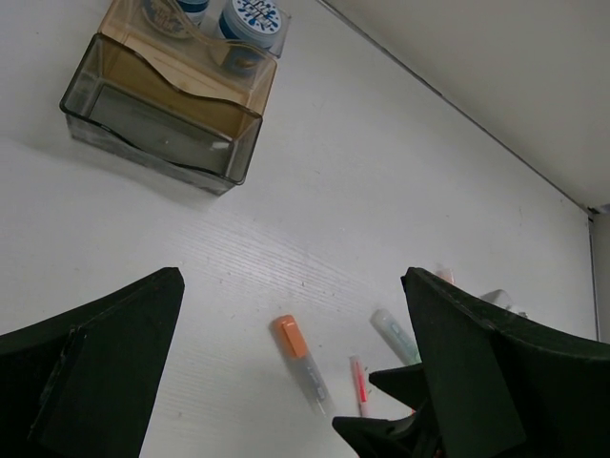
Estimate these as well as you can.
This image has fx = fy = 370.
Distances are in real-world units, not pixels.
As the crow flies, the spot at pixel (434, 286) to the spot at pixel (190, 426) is 12.3 inches.
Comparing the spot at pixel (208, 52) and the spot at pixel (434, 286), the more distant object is the spot at pixel (208, 52).
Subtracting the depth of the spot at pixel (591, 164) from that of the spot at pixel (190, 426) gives -16.0 inches.
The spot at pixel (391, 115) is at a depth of 23.0 inches.
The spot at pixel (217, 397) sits 14.2 inches from the camera.
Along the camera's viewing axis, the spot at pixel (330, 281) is 18.0 inches out.
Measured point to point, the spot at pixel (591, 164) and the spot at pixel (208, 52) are 30.2 inches apart.
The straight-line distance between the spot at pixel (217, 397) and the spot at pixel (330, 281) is 7.1 inches.
